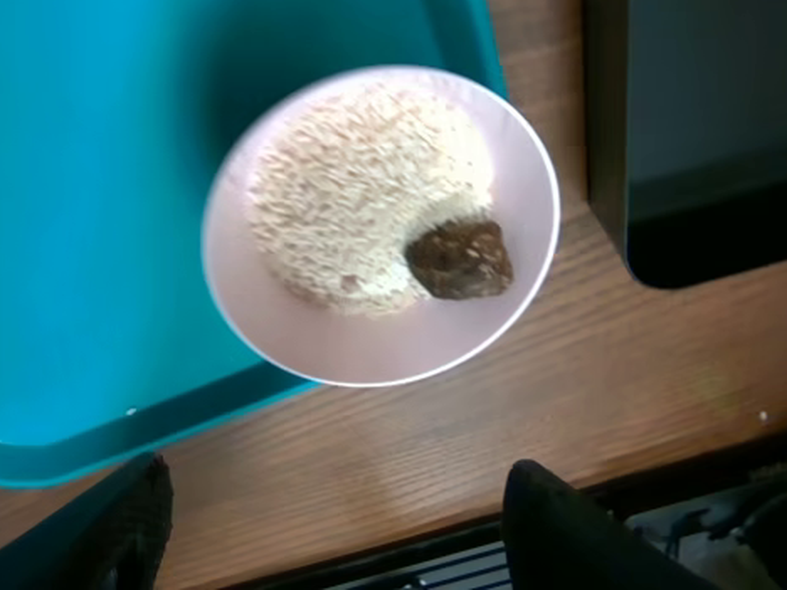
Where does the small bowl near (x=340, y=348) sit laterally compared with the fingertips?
Right by 0.1 centimetres.
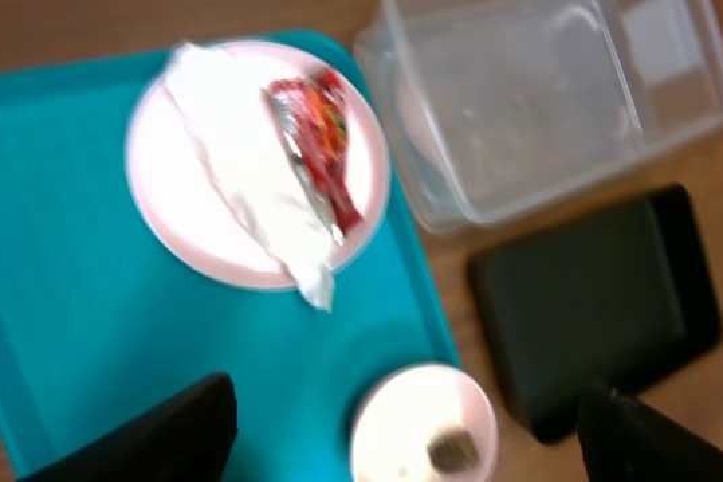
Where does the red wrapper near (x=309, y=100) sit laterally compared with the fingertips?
Left by 7.9 centimetres.
